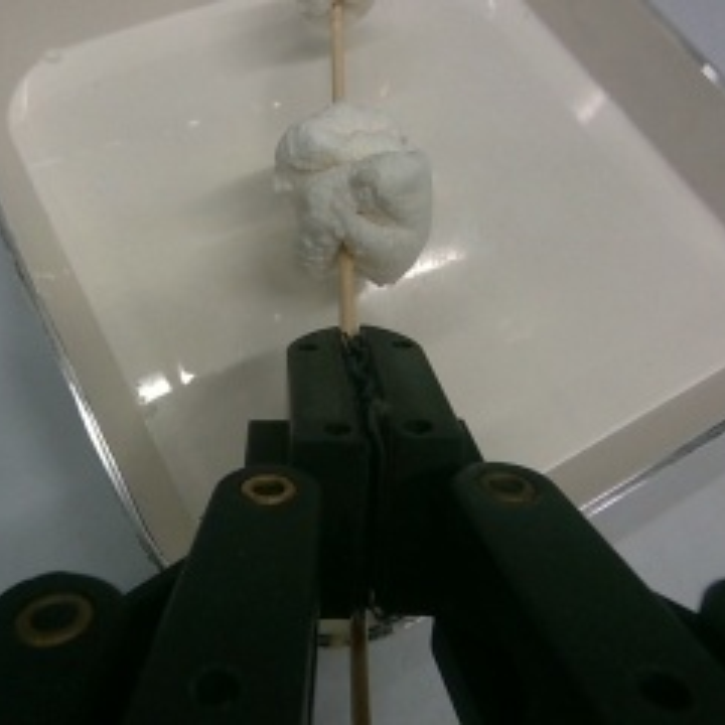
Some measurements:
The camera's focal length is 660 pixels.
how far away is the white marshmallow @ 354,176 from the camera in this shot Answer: 96 mm.
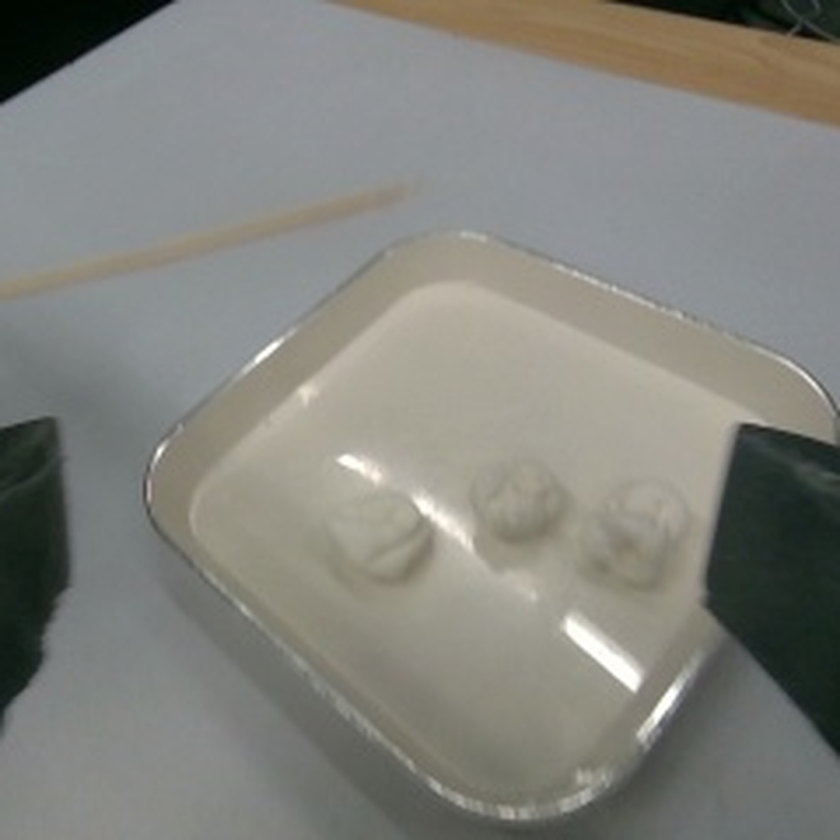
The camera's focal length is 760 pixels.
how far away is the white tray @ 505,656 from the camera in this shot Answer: 189 mm.
